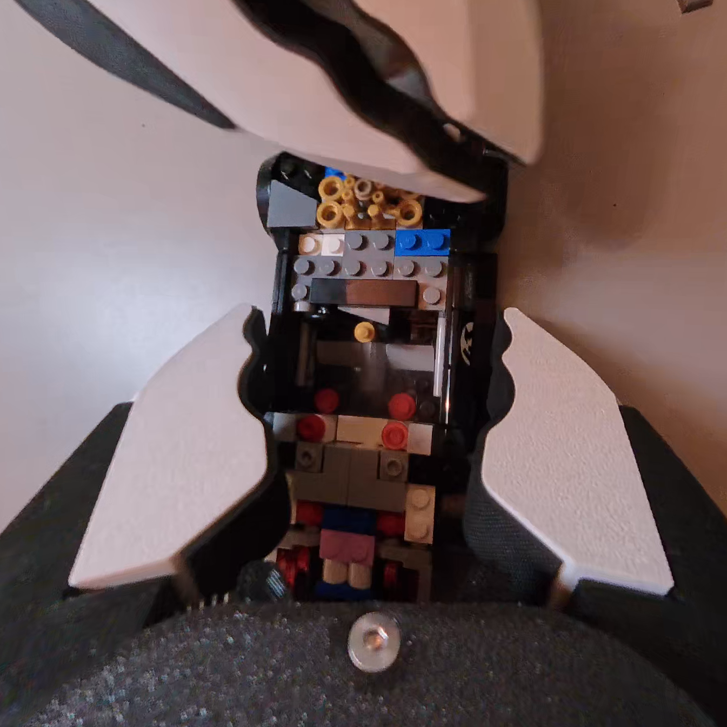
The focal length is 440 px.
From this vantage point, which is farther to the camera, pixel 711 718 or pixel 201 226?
pixel 201 226

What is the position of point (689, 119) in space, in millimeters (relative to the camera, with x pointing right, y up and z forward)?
(106, 79, 132)

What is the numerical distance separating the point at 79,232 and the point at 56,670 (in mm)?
185

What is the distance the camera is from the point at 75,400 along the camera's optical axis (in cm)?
18.1

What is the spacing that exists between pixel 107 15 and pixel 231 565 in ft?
0.346

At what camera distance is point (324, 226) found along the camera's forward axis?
0.132 m

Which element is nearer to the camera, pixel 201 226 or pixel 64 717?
pixel 64 717

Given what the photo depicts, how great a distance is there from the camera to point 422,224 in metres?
0.127

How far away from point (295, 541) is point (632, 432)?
0.312 feet

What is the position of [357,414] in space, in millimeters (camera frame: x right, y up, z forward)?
(-2, -16, 142)

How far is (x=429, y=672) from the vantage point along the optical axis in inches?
1.89

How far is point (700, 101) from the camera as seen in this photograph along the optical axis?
0.433 feet

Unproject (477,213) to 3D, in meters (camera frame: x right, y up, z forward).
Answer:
(0.033, 0.044, 0.122)

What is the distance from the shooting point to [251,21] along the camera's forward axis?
0.076 meters

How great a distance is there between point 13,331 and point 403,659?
215mm

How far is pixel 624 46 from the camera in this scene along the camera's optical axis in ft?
0.457

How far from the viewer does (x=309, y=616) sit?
5.3 centimetres

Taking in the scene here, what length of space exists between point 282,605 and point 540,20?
0.628ft

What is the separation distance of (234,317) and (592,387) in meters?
0.089

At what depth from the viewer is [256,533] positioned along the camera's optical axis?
2.85 inches
